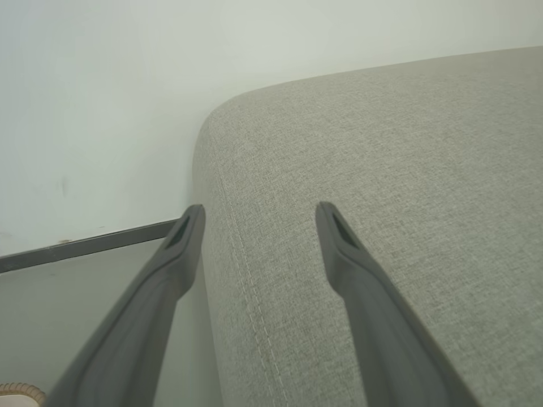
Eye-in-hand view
Prompt: distance pixel (331, 146) and pixel (61, 122)
1) 13.4 centimetres 2) 41.8 centimetres 3) 23.7 centimetres
Response: 2) 41.8 centimetres

Prompt: Is pixel (298, 362) further back in the scene than the pale wall at (53, 84)?
1) Yes 2) No
Response: 2) No

Prompt: I need the actual distance from pixel (79, 117) to the pale wall at (53, 84), not the on-screen one.
1) 3.2 centimetres 2) 5.7 centimetres
Response: 2) 5.7 centimetres

Prompt: Kindly provide the distance between pixel (27, 215) and pixel (500, 372).
1) 33.1 centimetres 2) 67.8 centimetres
Response: 2) 67.8 centimetres

Prompt: I'd like to know which is nearer the camera: pixel (500, 372) or pixel (27, 215).
1) pixel (27, 215) 2) pixel (500, 372)
Response: 2) pixel (500, 372)

Prompt: Which one is deeper in the image, pixel (313, 38) or pixel (331, 146)?
1) pixel (313, 38) 2) pixel (331, 146)
Response: 1) pixel (313, 38)

Prompt: Looking at this photo, what's the depth of pixel (61, 122)?
1) 40.3 centimetres 2) 20.5 centimetres
Response: 1) 40.3 centimetres

